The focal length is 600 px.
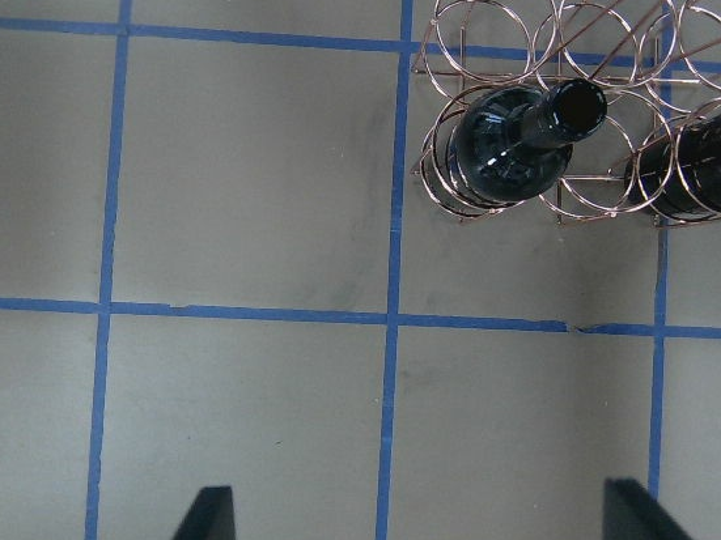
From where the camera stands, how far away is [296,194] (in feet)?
1.711

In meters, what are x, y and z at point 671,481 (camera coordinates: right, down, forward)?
(0.275, 0.187, 0.528)

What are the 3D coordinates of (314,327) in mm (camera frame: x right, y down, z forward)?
(-39, 49, 520)

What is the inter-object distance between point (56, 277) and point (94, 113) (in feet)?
0.470

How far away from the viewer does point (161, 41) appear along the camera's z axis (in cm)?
52.0

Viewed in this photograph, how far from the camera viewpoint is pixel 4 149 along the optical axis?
1.687 feet

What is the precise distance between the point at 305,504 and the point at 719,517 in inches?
14.41

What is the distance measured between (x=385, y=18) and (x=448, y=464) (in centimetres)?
39.2

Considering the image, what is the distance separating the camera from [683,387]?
1.737 ft

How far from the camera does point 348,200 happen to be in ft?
1.715

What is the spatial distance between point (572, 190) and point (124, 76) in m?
0.391

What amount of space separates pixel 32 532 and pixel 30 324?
0.571 ft

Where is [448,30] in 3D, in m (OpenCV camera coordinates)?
(0.077, -0.210, 0.528)

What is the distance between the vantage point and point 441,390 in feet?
1.715

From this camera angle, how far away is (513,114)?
1.109 ft

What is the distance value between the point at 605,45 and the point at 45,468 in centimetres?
60.7

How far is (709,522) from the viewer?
20.79 inches

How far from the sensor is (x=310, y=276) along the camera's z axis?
521 millimetres
